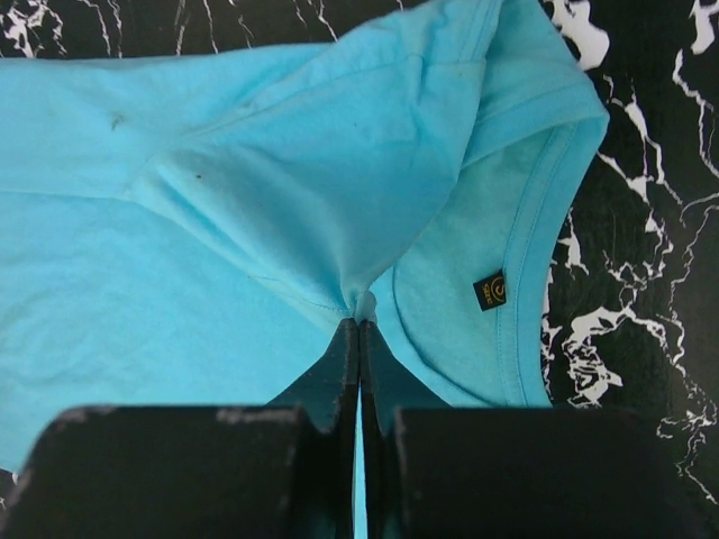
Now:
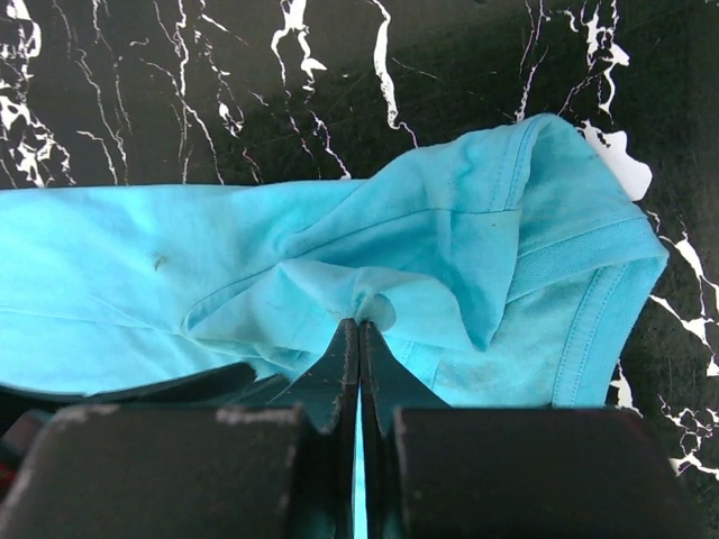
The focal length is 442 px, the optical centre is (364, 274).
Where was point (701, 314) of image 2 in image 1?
[643, 173]
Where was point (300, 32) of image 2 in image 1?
out of view
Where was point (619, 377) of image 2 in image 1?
[570, 235]
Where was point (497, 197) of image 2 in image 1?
[466, 46]
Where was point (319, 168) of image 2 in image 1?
[310, 36]
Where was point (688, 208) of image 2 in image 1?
[637, 73]
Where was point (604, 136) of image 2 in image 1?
[571, 6]
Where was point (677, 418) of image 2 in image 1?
[618, 272]
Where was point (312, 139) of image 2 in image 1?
[306, 8]
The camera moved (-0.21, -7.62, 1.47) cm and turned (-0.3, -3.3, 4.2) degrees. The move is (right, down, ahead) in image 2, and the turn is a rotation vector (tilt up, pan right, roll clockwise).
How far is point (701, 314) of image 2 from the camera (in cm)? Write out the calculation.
Match in image 1: (643, 173)
Lens distortion: small
With the camera's turn undone = (643, 173) rotated by (0.3, 3.3, -4.2) degrees = (672, 145)
Shift in y = 145 - 314 = -169 px
Pixels from centre = 145 - 274 = -129 px
Depth = (focal length * move down - pixels from centre * move ahead) / shift = (442 * (-7.62) - (-129) * 1.47) / (-169) = (-3368.04 - (-189.63)) / (-169) = -3178.41 / (-169) = 18.8 cm
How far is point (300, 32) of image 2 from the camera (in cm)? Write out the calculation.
Match in image 1: out of view, so can't triangulate
Estimated depth ≈ 21.7 cm
